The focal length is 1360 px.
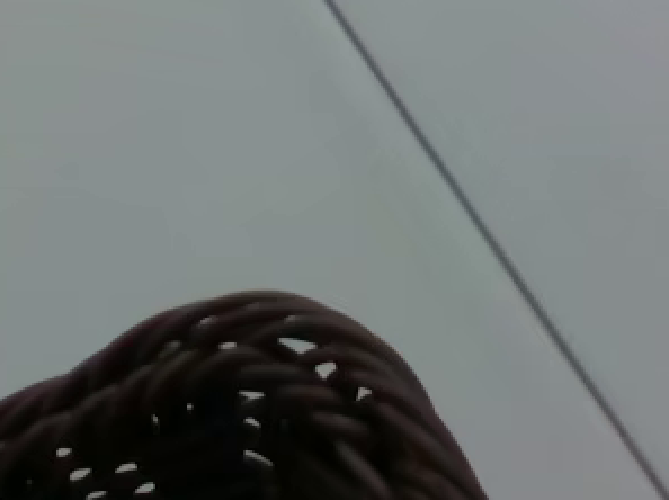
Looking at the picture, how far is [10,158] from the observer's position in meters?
0.711

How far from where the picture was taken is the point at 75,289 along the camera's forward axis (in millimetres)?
667

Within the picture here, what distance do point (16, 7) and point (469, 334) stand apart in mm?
340

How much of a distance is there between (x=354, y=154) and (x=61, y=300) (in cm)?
18.6

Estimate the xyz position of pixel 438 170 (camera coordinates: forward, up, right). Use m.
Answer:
(0.547, 0.032, 0.041)

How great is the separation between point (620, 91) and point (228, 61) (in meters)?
0.195

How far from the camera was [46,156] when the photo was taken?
27.34 inches

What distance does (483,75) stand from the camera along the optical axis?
0.542m

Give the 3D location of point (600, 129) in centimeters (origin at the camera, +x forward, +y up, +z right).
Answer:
(50.9, 4.4, 9.7)

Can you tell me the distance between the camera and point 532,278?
0.517 metres

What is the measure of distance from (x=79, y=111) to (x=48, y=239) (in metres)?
0.067

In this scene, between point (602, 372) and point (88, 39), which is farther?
point (88, 39)

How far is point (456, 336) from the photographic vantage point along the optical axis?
53.6 centimetres

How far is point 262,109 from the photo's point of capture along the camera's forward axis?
1.992 feet

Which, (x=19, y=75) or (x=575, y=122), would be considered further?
(x=19, y=75)

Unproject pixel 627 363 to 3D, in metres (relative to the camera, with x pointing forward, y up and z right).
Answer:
(0.492, -0.040, 0.103)

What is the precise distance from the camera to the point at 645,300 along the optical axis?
0.490 m

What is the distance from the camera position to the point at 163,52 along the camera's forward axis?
651mm

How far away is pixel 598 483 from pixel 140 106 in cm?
29.0

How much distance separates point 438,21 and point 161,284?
180 mm

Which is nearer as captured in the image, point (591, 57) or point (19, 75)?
point (591, 57)
